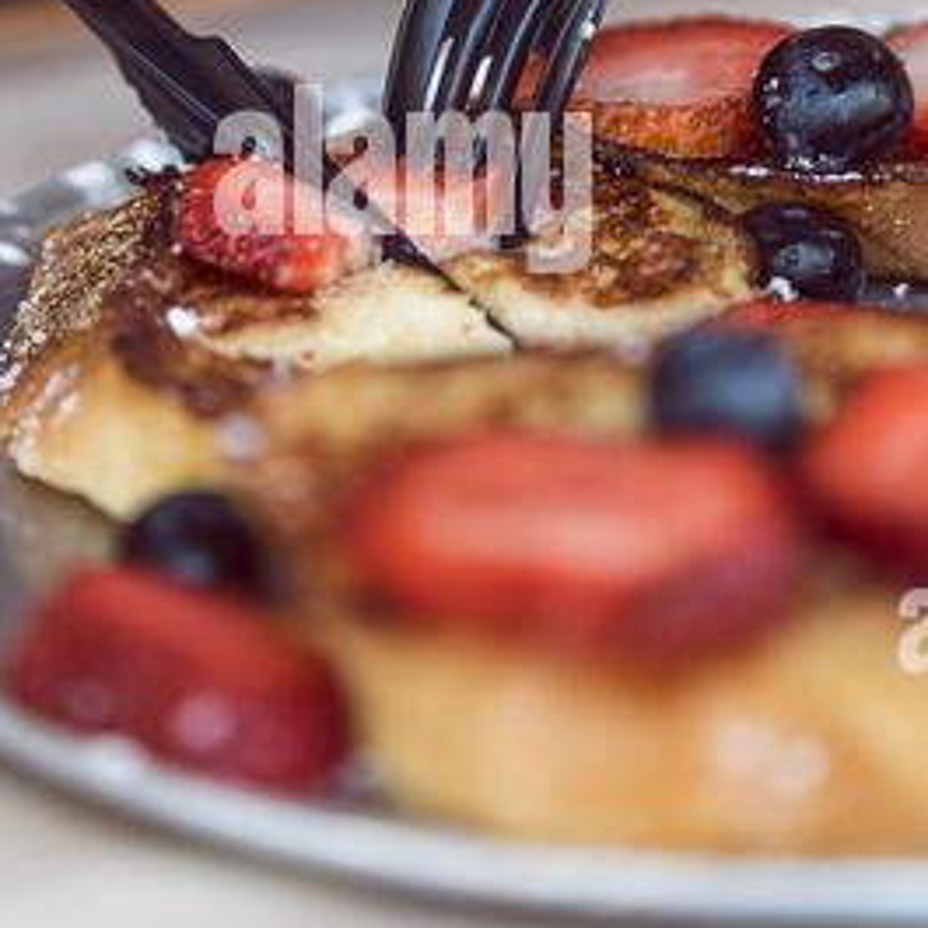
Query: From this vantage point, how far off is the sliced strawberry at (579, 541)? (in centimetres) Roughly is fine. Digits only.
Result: 29
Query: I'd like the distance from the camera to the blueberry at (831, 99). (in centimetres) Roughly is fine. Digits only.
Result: 39
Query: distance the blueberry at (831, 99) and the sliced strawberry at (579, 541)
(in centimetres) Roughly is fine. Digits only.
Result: 11
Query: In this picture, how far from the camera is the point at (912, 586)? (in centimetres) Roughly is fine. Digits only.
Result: 30
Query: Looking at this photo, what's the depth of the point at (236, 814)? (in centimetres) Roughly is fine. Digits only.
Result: 29
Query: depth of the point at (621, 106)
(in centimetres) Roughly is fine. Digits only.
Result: 40
